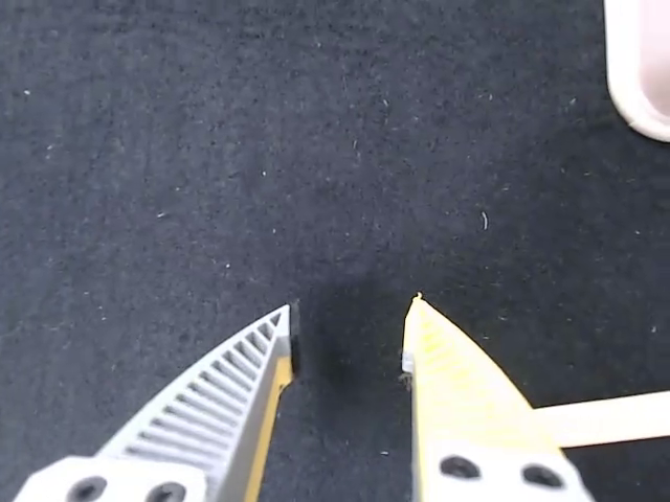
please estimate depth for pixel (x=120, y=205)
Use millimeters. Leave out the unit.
150
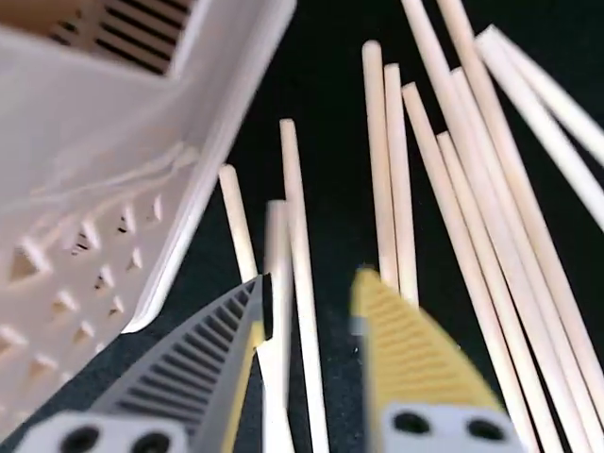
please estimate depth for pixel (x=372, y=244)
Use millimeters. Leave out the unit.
164
